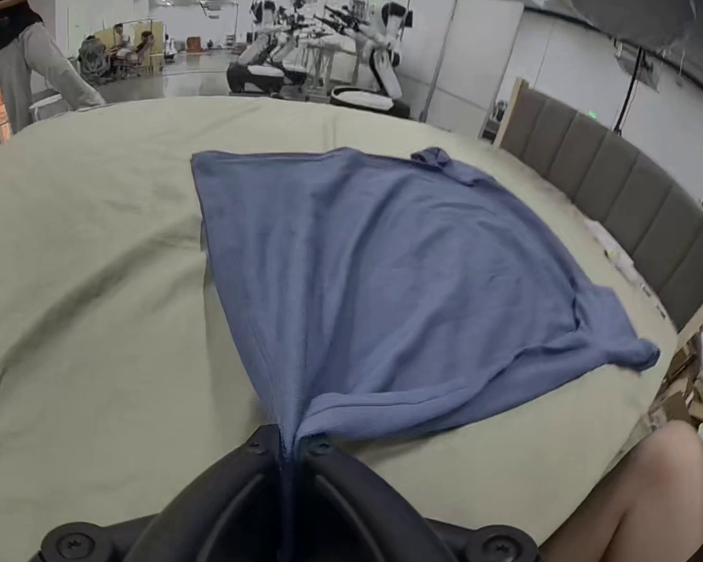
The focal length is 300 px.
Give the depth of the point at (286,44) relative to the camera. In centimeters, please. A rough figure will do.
I'd estimate 378 centimeters.
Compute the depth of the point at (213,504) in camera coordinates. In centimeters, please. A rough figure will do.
Roughly 6 centimeters from the viewpoint.
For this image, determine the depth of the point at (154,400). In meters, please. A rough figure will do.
It's roughly 0.14 meters from the lens.
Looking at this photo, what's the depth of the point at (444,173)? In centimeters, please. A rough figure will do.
I'd estimate 54 centimeters.
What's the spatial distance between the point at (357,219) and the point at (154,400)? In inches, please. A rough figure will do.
About 10 inches apart.
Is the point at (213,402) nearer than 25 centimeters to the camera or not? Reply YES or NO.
YES
